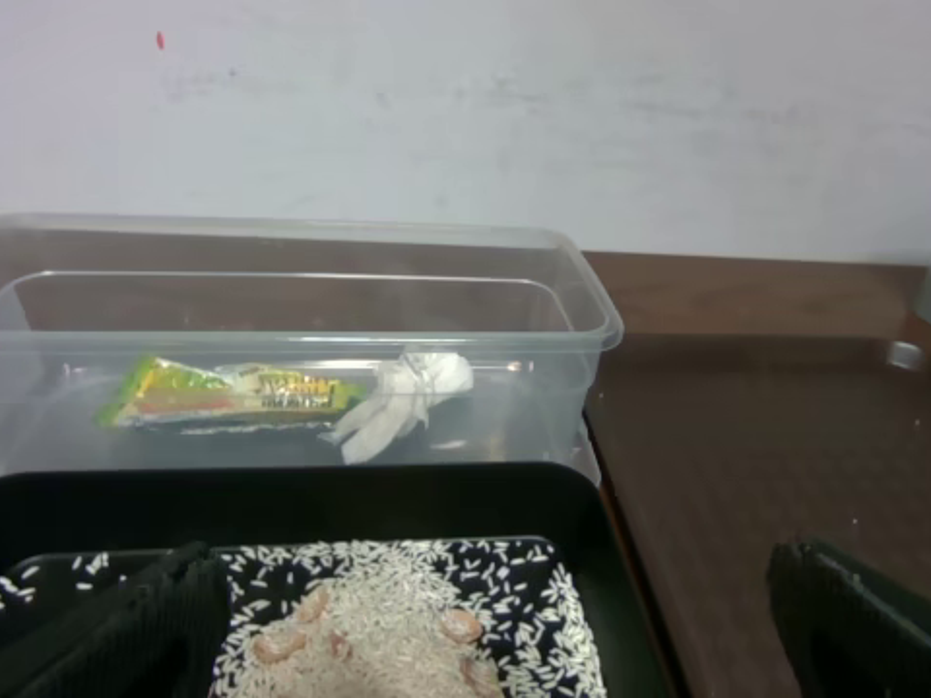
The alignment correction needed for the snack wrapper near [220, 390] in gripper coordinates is 0.12 m left and 0.06 m down.
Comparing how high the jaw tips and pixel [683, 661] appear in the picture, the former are higher.
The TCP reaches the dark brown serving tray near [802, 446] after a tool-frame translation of 0.19 m right, 0.15 m down and 0.25 m forward.
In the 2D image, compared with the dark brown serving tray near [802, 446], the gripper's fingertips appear lower.
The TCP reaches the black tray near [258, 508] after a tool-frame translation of 0.10 m left, 0.11 m down and 0.15 m forward.
